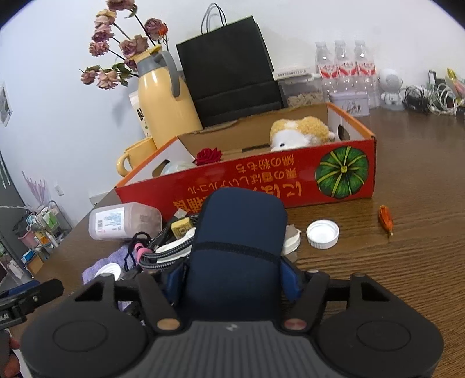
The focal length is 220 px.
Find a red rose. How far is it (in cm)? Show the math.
Location: (209, 155)
Edges: (196, 158), (221, 152)
Apparent size = sqrt((221 - 196)**2 + (158 - 152)**2) = 26 px
Actual size ~ 4.9 cm
Depth = focal length * actual size / apparent size = 220 * 4.9 / 26 = 41.5 cm
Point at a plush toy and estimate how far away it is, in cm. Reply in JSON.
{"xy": [288, 134], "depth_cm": 30.1}
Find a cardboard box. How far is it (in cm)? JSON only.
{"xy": [338, 171], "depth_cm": 19.5}
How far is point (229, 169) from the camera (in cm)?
21.9
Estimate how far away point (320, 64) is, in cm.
48.8
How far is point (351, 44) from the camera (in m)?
0.43
